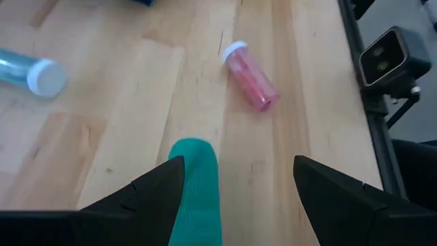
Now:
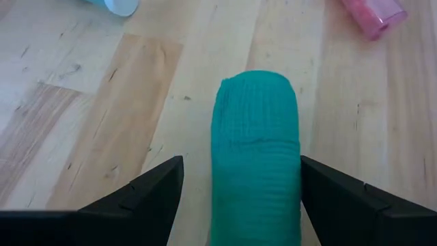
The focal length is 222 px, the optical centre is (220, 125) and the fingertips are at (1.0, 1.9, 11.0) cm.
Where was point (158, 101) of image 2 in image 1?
[81, 175]
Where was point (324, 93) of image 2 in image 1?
[226, 157]
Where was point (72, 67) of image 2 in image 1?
out of view
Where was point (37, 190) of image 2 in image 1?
out of view
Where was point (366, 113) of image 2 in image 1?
[257, 171]
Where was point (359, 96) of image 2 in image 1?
[253, 157]
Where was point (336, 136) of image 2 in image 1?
[235, 193]
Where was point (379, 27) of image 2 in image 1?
[264, 103]
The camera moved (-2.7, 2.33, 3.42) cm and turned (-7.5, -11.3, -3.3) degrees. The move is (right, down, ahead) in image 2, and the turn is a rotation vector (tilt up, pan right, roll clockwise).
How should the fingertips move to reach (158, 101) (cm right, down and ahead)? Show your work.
Match in image 1: (81, 175)
Lens distortion: small
Without the rotation = (81, 175) rotated by (7.5, 11.3, 3.3) degrees = (136, 136)
Parallax in y = 136 - 101 = 35 px
Pixels from centre = 136 - 125 = 11 px
Depth = (focal length * move down - pixels from centre * move ahead) / parallax = (222 * 2.33 - 11 * 3.42) / 35 = (517.26 - 37.62) / 35 = 479.64 / 35 = 13.7 cm
Right of the camera = (x - centre x) * depth / focal length = (158 - 220) * 13.7 / 222 = -3.8 cm
Down from the camera = (y - centre y) * depth / focal length = (101 - 125) * 13.7 / 222 = -1.5 cm
From the fingertips = (right, down, depth) - fingertips = (-3.8, -1.5, 13.7) - (1.0, 1.9, 11.0) = (-4.8, -3.4, 2.7) cm
Would closing now pinch that exact spot? no
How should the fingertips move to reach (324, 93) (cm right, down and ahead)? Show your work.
Match in image 1: (226, 157)
Lens distortion: small
Without the rotation = (226, 157) rotated by (7.5, 11.3, 3.3) degrees = (269, 130)
Parallax in x = 269 - 324 = -55 px
Pixels from centre = 269 - 220 = 49 px
Depth = (focal length * move right - pixels from centre * move ahead) / parallax = (222 * (-2.7) - 49 * 3.42) / (-55) = (-599.4 - 167.58) / (-55) = -766.98 / (-55) = 13.9 cm
Right of the camera = (x - centre x) * depth / focal length = (324 - 220) * 13.9 / 222 = 6.5 cm
Down from the camera = (y - centre y) * depth / focal length = (93 - 125) * 13.9 / 222 = -2.0 cm
From the fingertips = (right, down, depth) - fingertips = (6.5, -2.0, 13.9) - (1.0, 1.9, 11.0) = (5.5, -3.9, 2.9) cm
Would closing now pinch that exact spot? no
